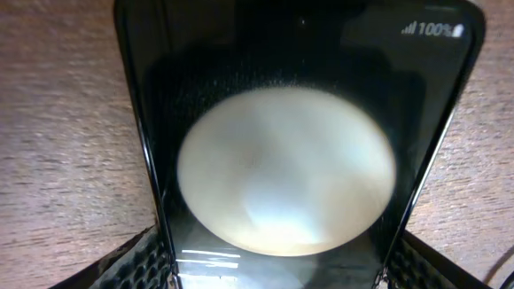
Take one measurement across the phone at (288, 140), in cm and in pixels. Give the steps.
Actual size ~ 7.3 cm
Opposite edges: (141, 140), (440, 140)
Size in the image = 440 - 141 = 299 px
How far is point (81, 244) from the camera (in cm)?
9.4
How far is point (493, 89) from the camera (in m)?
0.084
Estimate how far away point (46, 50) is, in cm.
6.2
